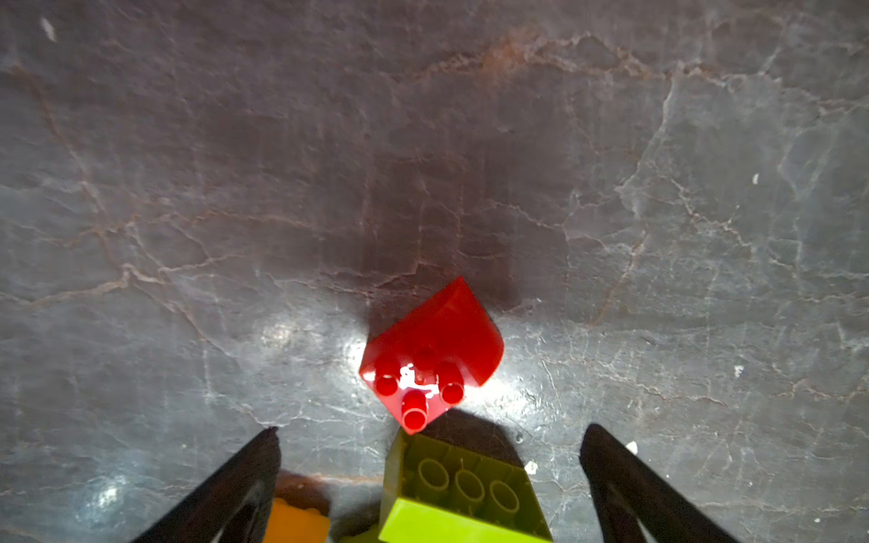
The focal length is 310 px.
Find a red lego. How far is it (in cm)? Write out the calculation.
Position in the image: (432, 347)
Edge pixels: (379, 398), (489, 317)
Apparent size = sqrt((489 - 379)^2 + (398 - 317)^2) = 137 px
Actual size ≈ 4.7 cm
Depth = focal length * actual size / apparent size = 310 * 4.7 / 137 = 10.6 cm
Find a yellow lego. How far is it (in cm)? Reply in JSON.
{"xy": [297, 521], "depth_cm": 13.2}
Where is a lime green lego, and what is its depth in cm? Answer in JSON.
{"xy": [465, 489], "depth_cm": 12.8}
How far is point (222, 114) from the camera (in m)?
0.102
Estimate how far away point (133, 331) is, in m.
0.118
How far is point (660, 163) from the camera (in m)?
0.115
